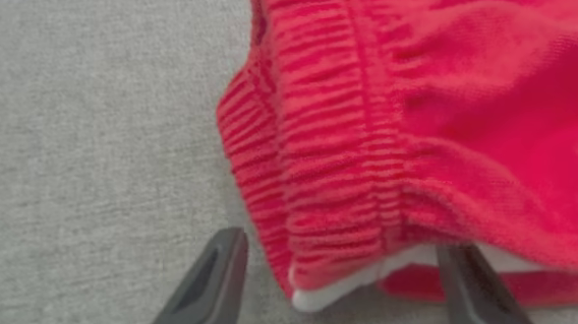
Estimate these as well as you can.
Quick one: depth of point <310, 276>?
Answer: Roughly 0.087 m.
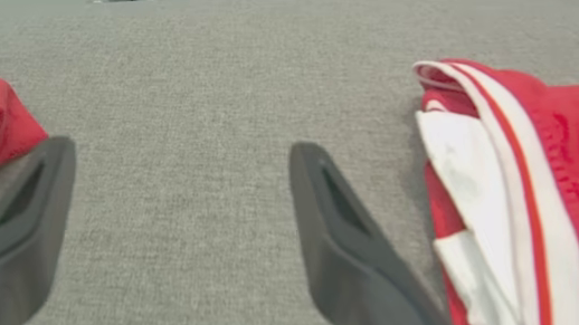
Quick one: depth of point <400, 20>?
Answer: Roughly 0.345 m.
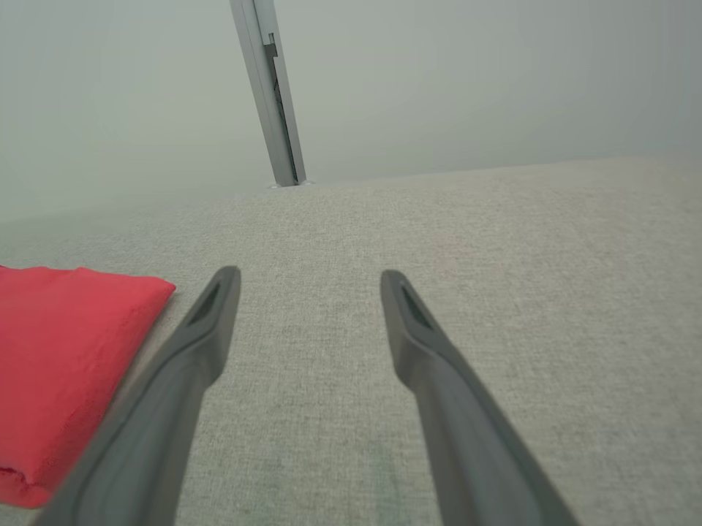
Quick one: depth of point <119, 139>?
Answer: Roughly 0.662 m.
